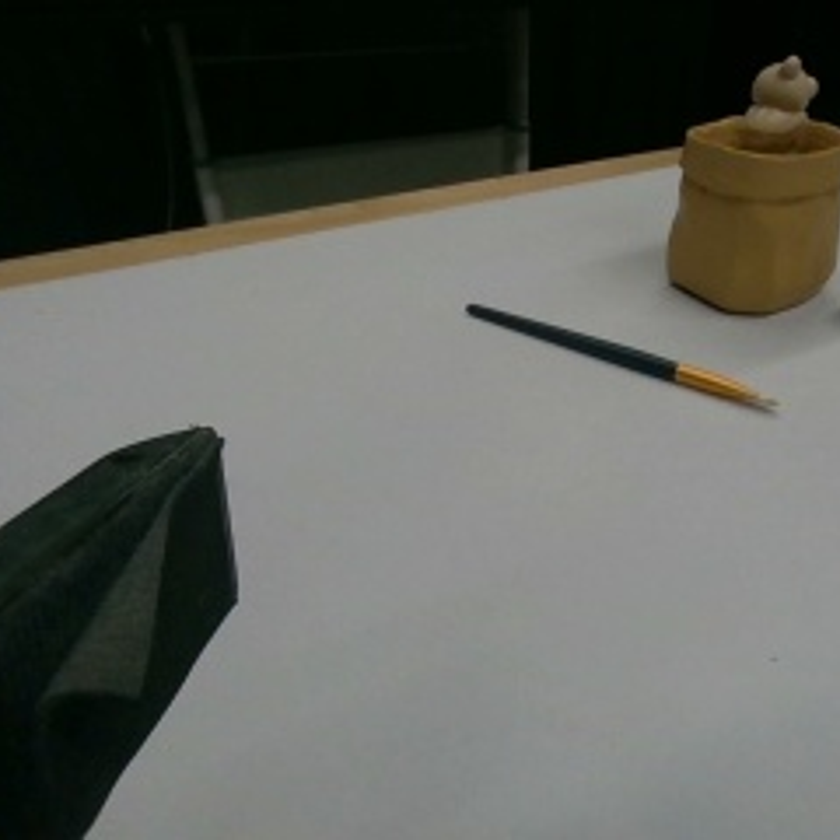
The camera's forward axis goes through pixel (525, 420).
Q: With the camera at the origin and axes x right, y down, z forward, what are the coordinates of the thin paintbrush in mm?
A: (40, -30, 330)
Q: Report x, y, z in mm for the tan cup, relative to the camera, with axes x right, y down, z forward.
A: (105, -94, 338)
